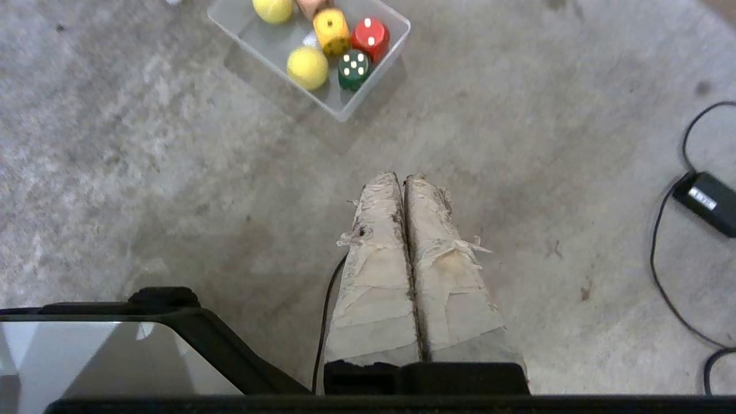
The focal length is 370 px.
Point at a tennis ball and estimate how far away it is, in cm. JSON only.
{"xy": [307, 65], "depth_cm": 55.0}
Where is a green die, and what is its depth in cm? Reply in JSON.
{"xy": [353, 66], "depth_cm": 55.5}
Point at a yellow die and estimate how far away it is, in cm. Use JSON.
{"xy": [330, 23], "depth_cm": 56.4}
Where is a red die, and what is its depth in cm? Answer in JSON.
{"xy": [369, 39], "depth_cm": 56.0}
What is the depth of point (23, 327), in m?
0.35
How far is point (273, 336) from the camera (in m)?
0.58
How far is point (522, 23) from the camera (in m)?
0.60
